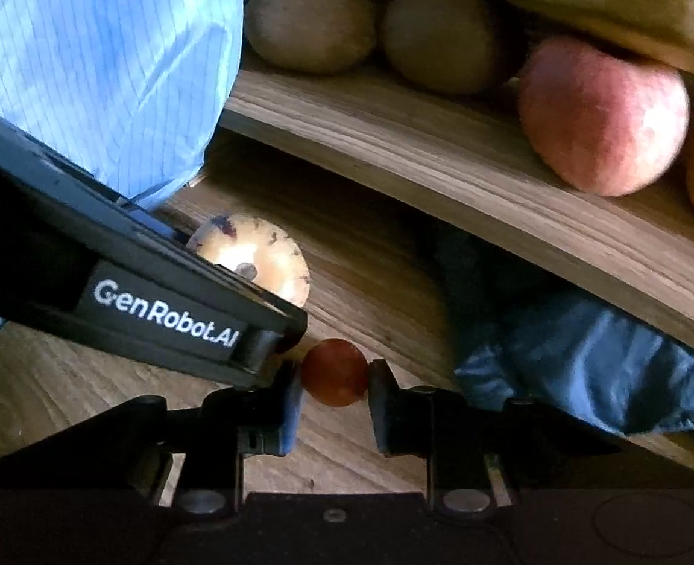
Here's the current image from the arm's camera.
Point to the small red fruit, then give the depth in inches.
(334, 370), 4.9in
